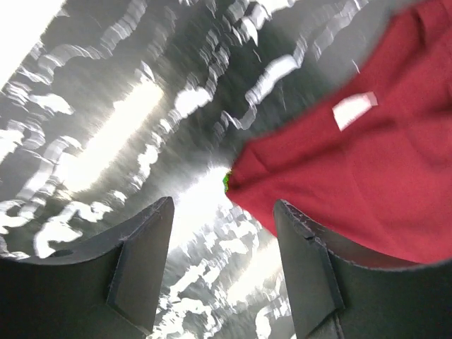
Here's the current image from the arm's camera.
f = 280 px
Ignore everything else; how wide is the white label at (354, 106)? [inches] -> 0.7 in
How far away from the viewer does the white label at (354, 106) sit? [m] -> 0.230 m
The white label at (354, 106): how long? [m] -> 0.039 m
